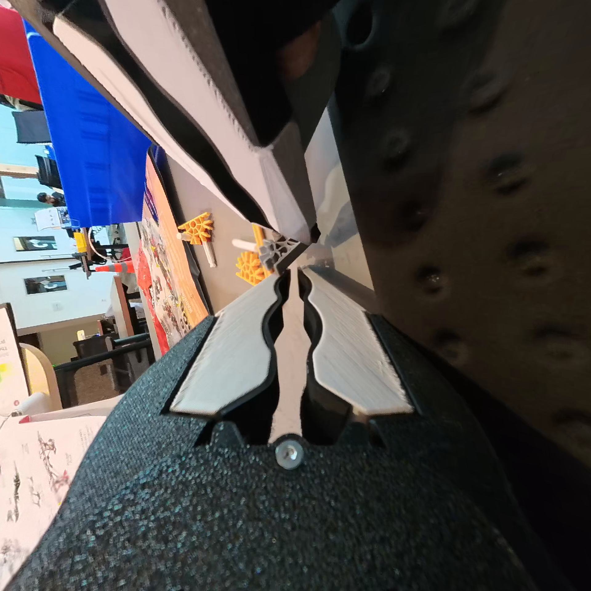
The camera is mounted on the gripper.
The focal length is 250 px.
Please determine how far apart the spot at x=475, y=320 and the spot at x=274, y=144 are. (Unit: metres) 0.076 m
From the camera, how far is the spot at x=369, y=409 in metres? 0.064 m
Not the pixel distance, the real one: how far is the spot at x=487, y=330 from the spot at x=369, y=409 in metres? 0.042 m
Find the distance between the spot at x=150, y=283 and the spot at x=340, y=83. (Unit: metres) 0.499 m
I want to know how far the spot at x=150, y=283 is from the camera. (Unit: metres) 0.487 m
